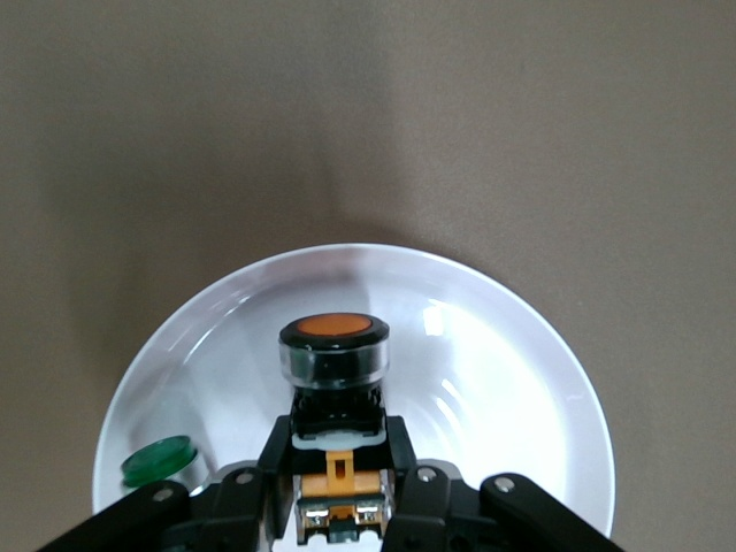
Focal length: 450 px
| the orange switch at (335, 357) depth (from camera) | 11.6 cm |
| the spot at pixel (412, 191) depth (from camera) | 16.2 cm |
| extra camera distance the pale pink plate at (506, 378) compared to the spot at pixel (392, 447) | 2.7 cm |
